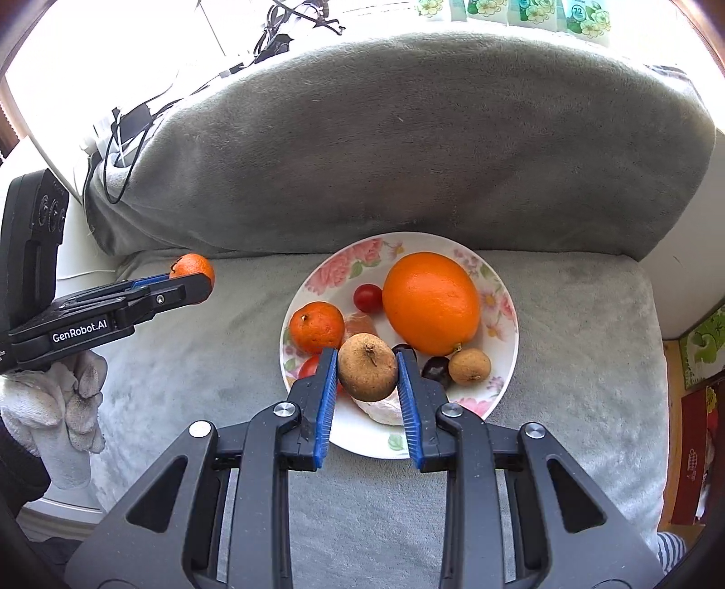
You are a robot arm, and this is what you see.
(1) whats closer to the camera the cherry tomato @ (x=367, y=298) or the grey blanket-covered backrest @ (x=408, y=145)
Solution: the grey blanket-covered backrest
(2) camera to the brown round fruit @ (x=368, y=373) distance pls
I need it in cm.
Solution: around 10.3 cm
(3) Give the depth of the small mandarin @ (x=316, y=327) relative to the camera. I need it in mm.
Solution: around 189 mm
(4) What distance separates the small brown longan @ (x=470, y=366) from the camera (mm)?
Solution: around 159 mm
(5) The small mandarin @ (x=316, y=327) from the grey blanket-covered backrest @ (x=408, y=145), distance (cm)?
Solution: around 13.9 cm
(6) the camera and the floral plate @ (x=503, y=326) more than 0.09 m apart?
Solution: yes
